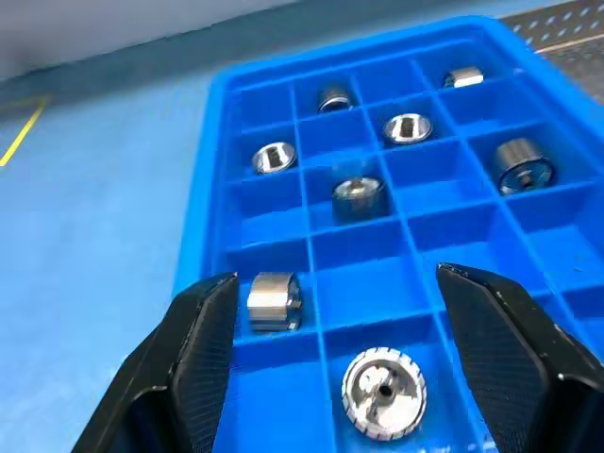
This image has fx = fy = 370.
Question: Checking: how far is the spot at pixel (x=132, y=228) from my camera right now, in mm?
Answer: 288 millimeters.

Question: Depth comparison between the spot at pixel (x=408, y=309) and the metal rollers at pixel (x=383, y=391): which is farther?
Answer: The spot at pixel (x=408, y=309).

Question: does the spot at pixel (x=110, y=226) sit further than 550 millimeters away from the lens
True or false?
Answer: False.

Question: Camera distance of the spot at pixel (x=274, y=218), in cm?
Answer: 25.8 centimeters.

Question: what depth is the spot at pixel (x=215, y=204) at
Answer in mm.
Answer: 219 millimeters.

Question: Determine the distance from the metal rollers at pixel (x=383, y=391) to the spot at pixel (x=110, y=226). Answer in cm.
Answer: 24.3 centimeters.

